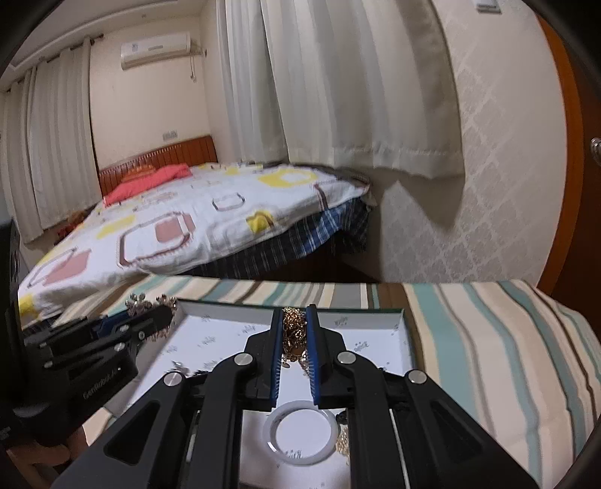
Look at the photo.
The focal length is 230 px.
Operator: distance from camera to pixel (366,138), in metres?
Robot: That's 0.708 m.
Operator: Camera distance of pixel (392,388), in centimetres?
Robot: That's 6.0 cm.
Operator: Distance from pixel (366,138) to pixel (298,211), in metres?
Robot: The distance is about 0.367 m.
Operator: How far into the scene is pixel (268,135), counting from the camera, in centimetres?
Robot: It's 112.4 cm away.
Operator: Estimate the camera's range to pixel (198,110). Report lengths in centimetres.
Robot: Depth: 213.8 cm.
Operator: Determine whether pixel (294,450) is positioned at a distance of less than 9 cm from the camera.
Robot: no
